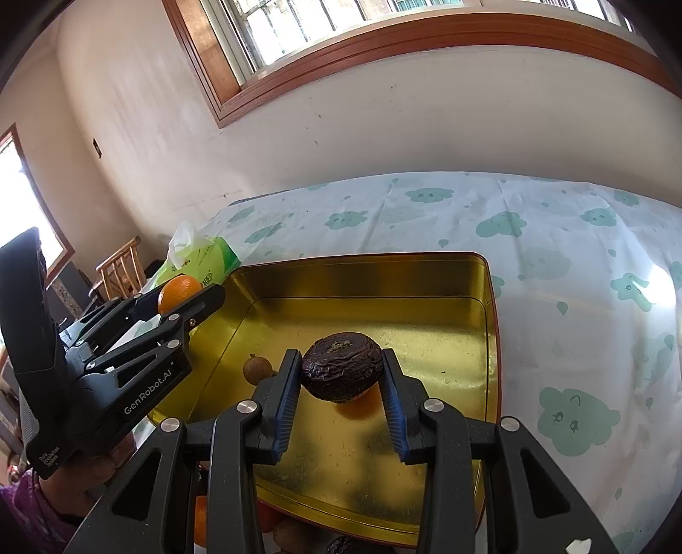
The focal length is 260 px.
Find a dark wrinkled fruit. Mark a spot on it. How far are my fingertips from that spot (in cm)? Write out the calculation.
Where the fingertips would meet: pixel (342, 362), depth: about 12.9 cm
Dark wrinkled fruit: pixel (342, 364), depth: about 10.3 cm
Forward = object depth - fingertip depth = 10.3 - 12.9 = -2.6 cm
Right of the fingertips: about 0.0 cm
Down from the fingertips: about -0.6 cm
Straight-line distance = sqrt(forward^2 + right^2 + down^2) = sqrt((-2.6)^2 + 0.0^2 + (-0.6)^2) = 2.7 cm
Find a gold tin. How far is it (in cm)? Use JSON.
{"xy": [339, 476], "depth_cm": 13.4}
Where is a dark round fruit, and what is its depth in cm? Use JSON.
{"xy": [256, 368], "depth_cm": 19.1}
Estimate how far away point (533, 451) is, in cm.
4.9
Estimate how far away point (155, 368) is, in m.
0.095
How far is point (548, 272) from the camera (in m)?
0.181
